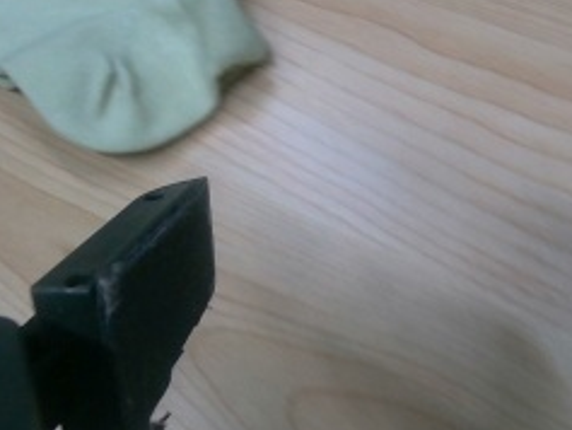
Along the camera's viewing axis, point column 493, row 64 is 158mm out.
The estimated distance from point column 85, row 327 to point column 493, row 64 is 141mm.
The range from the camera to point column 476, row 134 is 148mm.
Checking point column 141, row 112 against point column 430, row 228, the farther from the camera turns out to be point column 141, row 112.
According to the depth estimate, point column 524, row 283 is 126mm from the camera.
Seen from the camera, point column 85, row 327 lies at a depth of 69mm.
